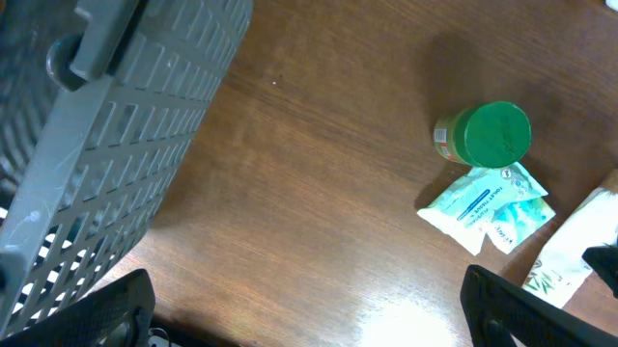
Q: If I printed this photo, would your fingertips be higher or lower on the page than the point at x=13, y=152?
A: lower
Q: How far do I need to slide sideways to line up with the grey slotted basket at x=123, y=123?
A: 10.9 cm to the left
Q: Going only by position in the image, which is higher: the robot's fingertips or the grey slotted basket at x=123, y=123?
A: the grey slotted basket at x=123, y=123
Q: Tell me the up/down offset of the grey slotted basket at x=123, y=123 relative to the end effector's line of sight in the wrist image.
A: 1.9 cm up
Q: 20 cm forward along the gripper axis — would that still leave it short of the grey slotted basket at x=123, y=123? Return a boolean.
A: false
